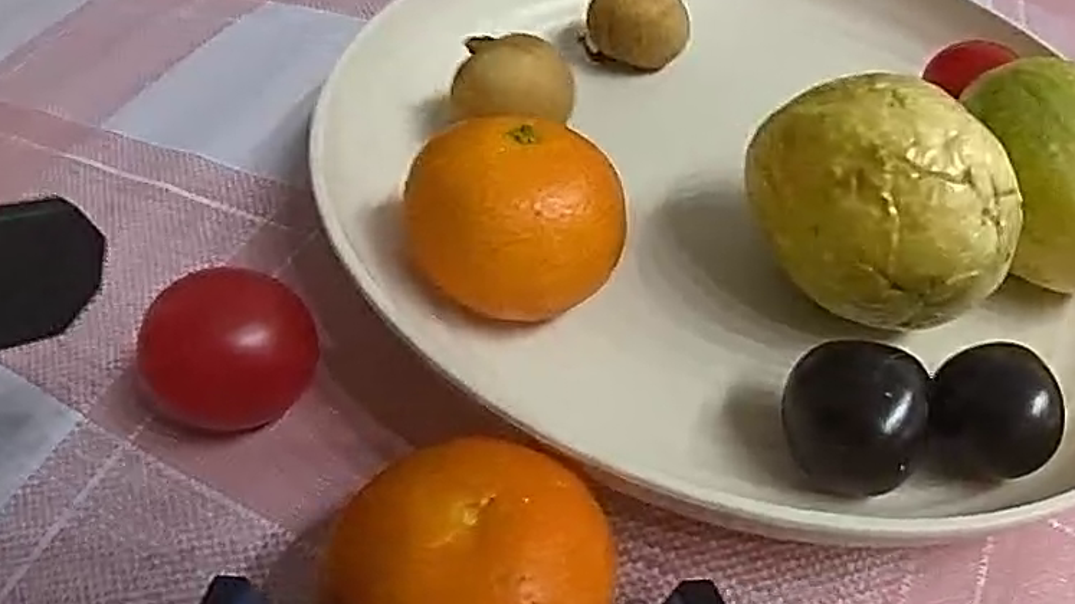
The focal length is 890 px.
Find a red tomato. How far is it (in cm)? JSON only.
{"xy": [230, 350], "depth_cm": 14.3}
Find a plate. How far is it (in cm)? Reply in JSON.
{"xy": [662, 376], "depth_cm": 15.7}
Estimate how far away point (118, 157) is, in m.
0.216
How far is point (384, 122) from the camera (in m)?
0.192
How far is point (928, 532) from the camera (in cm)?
11.1
